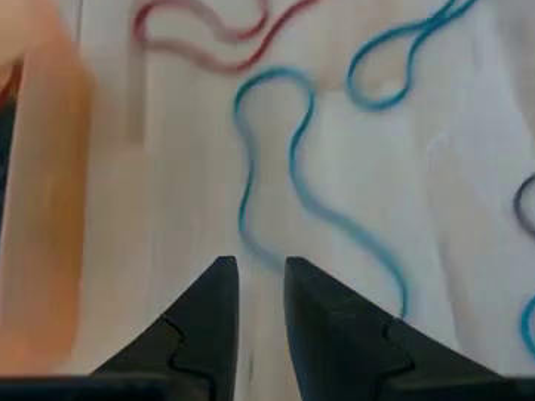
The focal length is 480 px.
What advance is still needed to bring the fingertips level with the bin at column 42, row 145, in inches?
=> 4.1 in
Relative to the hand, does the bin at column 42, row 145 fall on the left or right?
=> left
